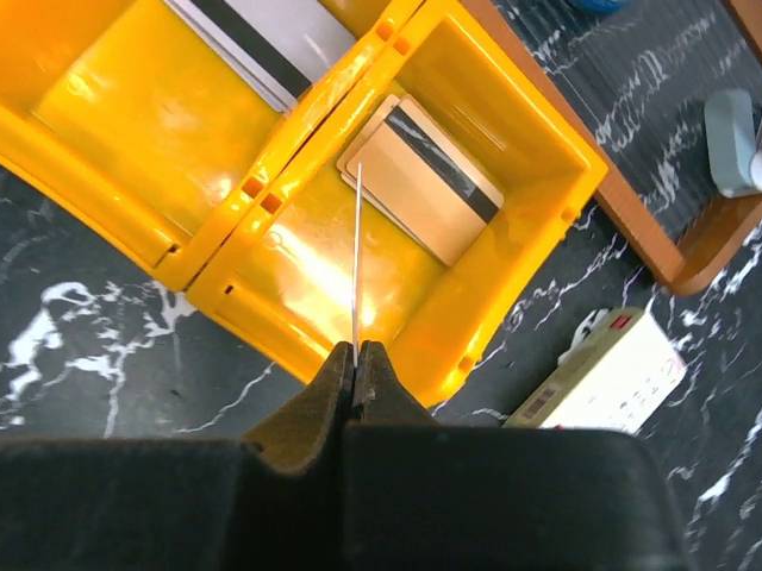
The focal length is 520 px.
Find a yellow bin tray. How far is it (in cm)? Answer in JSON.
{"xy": [236, 202], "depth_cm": 20.6}
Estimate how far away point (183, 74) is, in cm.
26.5
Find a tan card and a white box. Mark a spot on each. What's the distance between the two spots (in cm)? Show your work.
Tan card: at (426, 179), depth: about 29.6 cm
White box: at (605, 381), depth: about 31.5 cm
Offset in the image plane: about 16.3 cm
Depth offset = 31.5 - 29.6 = 1.9 cm
Total distance = sqrt(offset in the image plane^2 + depth offset^2) = sqrt(16.3^2 + 1.9^2) = 16.4 cm
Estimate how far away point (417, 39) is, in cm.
22.2
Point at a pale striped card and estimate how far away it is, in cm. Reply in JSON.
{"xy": [260, 36], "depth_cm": 26.9}
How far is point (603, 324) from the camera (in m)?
0.344
